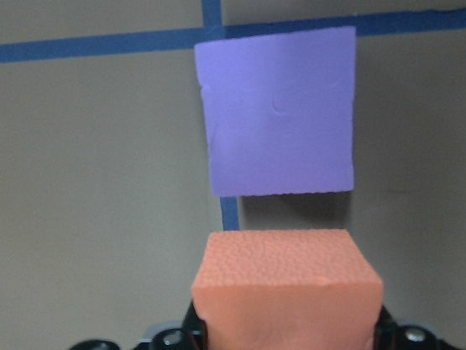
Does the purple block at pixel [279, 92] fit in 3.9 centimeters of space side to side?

no

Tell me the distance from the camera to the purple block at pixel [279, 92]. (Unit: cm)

14.7

